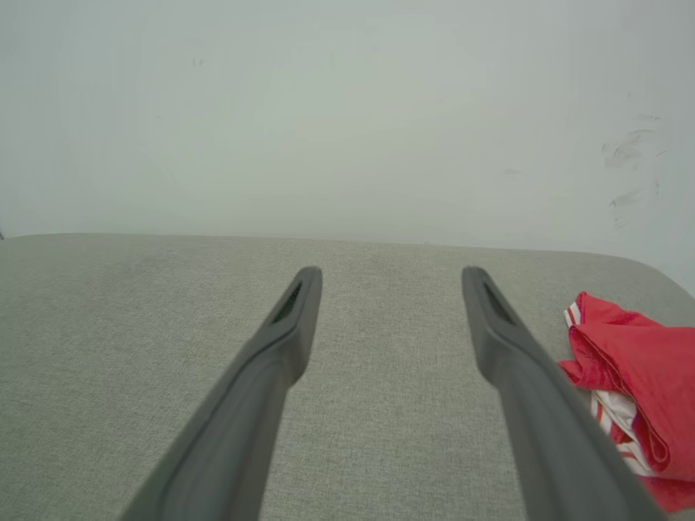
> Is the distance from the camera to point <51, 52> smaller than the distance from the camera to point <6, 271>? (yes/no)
no
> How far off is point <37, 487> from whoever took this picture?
24.9 cm
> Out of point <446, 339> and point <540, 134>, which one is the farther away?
point <540, 134>
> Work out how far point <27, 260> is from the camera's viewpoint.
54.4 cm
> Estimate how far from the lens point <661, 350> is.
25.0 cm
